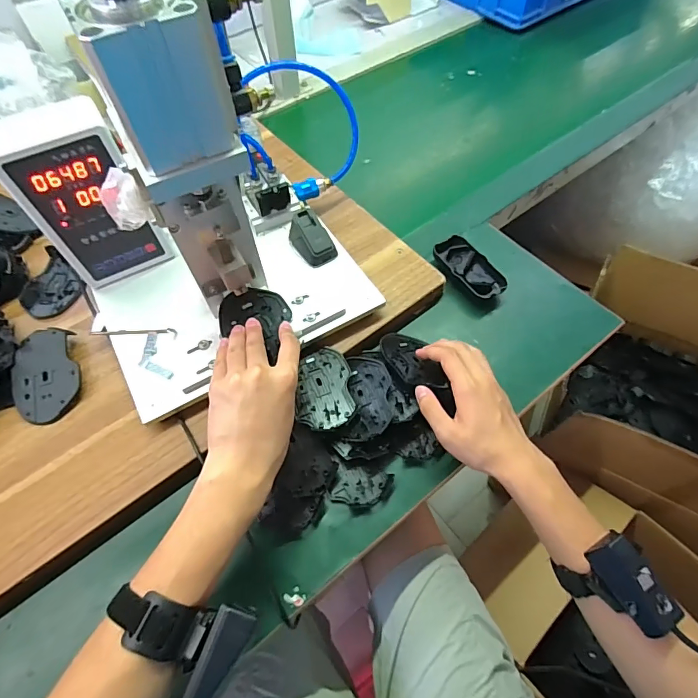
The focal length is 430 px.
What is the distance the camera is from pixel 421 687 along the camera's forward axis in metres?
0.48

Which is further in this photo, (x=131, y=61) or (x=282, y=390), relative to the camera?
(x=282, y=390)

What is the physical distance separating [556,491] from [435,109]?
72.4cm

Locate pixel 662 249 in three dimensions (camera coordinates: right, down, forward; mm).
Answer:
(804, -253, 1083)

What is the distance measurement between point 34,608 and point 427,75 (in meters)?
1.02

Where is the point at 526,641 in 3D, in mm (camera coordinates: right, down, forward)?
(285, 469, 658)

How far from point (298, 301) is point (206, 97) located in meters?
0.26

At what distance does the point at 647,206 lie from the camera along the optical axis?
3.245 ft

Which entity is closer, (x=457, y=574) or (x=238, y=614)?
(x=238, y=614)

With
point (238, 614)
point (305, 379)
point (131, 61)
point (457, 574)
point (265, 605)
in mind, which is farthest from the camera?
point (457, 574)

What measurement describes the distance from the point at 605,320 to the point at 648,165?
64.7 cm

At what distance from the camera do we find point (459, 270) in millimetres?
582

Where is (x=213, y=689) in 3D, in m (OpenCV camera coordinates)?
(-0.096, 0.242, 0.296)

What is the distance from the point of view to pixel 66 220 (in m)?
0.47

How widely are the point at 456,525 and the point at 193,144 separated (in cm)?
108.4

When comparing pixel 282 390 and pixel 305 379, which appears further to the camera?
pixel 305 379

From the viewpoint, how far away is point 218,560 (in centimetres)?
32.2

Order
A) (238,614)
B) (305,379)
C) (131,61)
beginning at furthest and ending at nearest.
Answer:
(305,379) > (238,614) > (131,61)

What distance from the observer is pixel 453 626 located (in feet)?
1.60

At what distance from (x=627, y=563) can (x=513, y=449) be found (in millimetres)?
121

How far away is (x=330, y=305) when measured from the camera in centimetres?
50.7

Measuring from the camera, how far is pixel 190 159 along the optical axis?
28.7 cm

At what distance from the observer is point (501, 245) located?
1.975 ft
